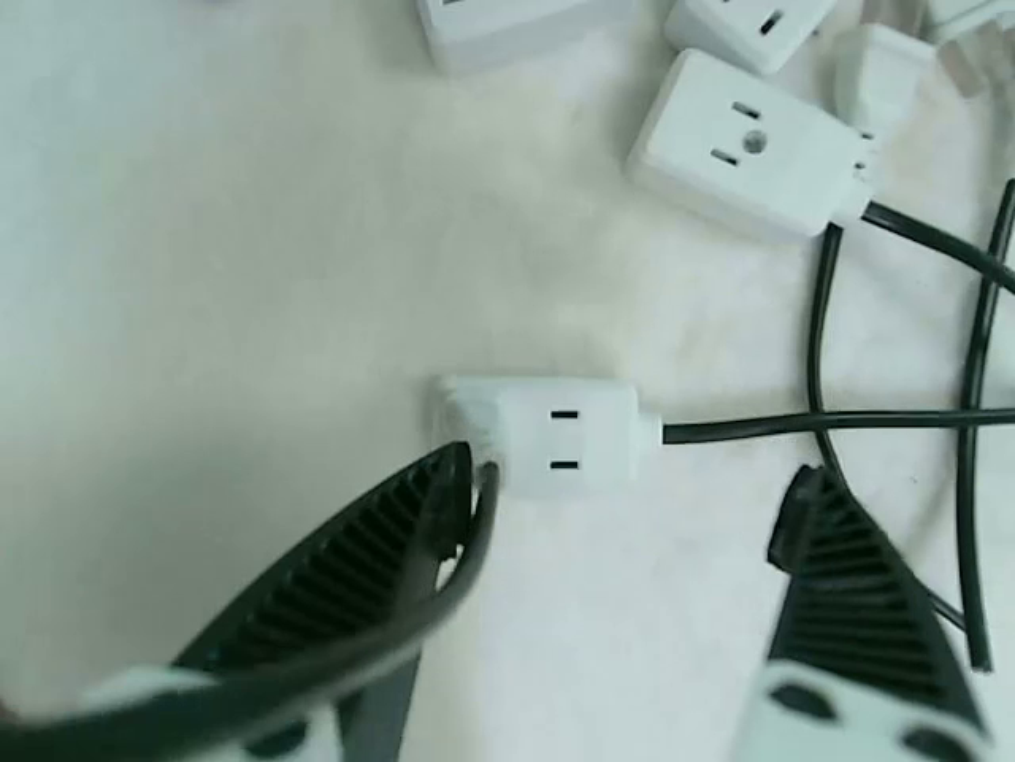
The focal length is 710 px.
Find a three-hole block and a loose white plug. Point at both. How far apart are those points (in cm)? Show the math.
Three-hole block: pixel (762, 151), depth: about 16.7 cm
Loose white plug: pixel (880, 72), depth: about 17.5 cm
Offset across the image: about 3.9 cm
Depth offset = 17.5 - 16.7 = 0.8 cm
Distance = sqrt(offset across the image^2 + depth offset^2) = sqrt(3.9^2 + 0.8^2) = 4.0 cm
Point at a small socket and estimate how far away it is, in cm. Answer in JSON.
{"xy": [563, 437], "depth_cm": 17.3}
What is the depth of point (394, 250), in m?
0.182
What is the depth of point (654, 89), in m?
0.185
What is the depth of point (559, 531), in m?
0.188
